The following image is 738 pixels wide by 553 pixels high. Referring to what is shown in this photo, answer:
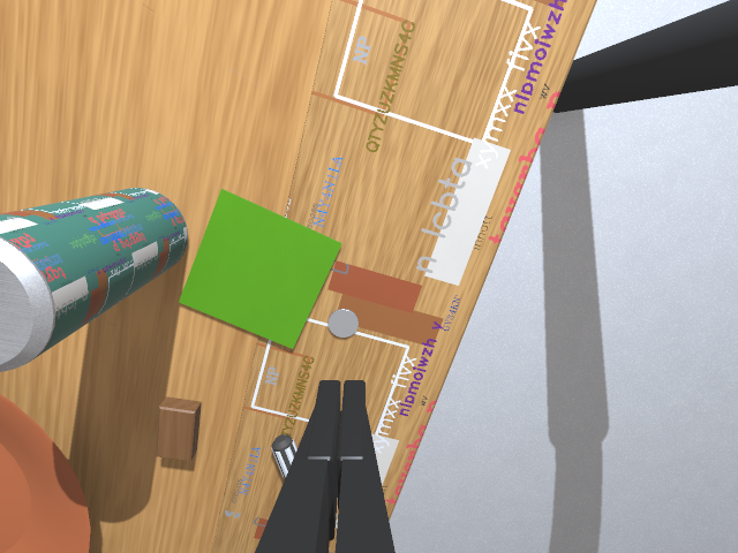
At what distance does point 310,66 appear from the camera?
0.821ft

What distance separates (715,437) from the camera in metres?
1.18

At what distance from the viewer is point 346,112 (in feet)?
0.85

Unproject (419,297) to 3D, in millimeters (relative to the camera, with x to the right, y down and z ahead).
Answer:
(33, 14, 293)

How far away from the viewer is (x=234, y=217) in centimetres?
27.1

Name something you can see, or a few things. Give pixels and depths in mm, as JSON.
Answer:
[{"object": "can", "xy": [78, 264], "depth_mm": 168}, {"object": "tile", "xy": [258, 270], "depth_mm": 281}, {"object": "coin", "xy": [343, 323], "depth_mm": 295}, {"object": "block", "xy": [178, 429], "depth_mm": 300}]

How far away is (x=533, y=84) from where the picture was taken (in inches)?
10.12

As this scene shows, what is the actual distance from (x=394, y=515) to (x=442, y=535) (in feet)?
0.50

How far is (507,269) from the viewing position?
102.7 cm

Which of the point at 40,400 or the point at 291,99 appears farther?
the point at 40,400

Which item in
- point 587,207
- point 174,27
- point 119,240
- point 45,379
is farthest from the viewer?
point 587,207

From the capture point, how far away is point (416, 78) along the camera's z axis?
10.03 inches

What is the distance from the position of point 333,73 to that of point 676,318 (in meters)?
1.14

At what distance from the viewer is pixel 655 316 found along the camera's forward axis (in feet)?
3.51

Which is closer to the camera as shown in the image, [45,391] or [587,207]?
[45,391]

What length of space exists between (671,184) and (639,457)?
2.369ft

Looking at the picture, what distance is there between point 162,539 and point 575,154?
98.0 centimetres

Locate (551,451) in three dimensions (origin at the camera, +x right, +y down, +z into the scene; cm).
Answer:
(48.4, 46.3, 117.5)
